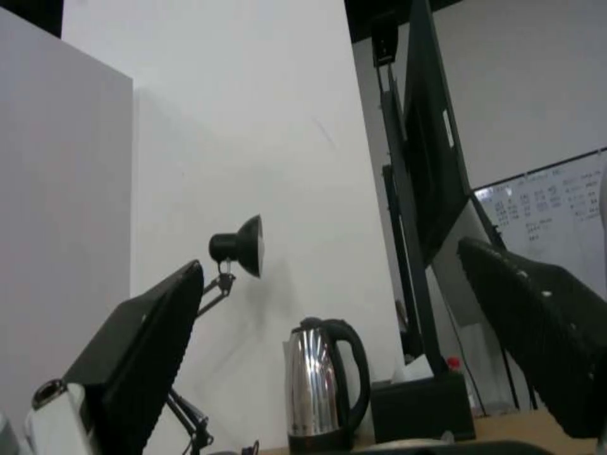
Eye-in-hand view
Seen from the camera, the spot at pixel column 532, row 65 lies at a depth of 249.9 cm.
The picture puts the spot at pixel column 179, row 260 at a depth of 101.6 cm.
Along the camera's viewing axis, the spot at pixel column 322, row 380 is 72.1 cm out.
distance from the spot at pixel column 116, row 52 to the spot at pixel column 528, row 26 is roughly 303.6 cm
